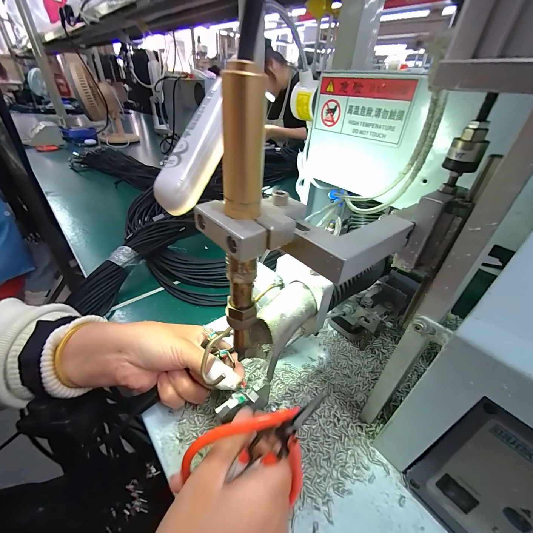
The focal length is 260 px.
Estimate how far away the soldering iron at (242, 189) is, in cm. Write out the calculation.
Opposite edges: (244, 59), (244, 353)
True size across the line of sight ≈ 15.3 cm
Size in pixels = 353 - 59 = 294 px
Distance = focal length × true size / size in pixels = 260 × 15.3 / 294 = 13.5 cm
